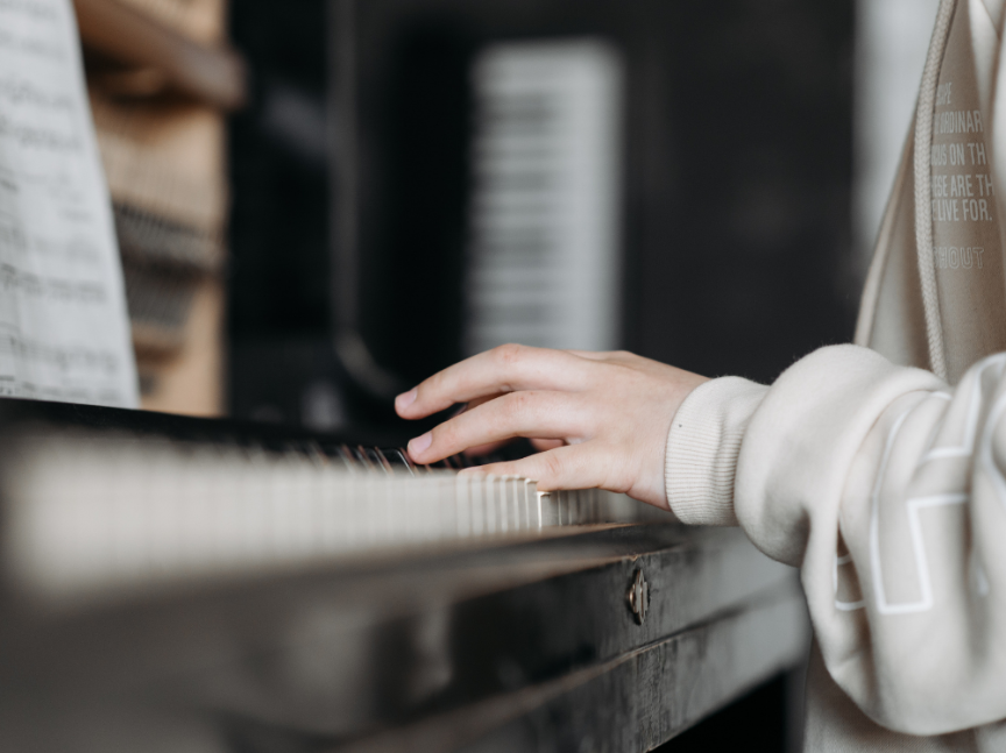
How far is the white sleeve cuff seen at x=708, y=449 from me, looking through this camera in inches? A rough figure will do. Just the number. 28
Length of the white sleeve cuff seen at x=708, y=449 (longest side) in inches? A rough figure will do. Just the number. 3
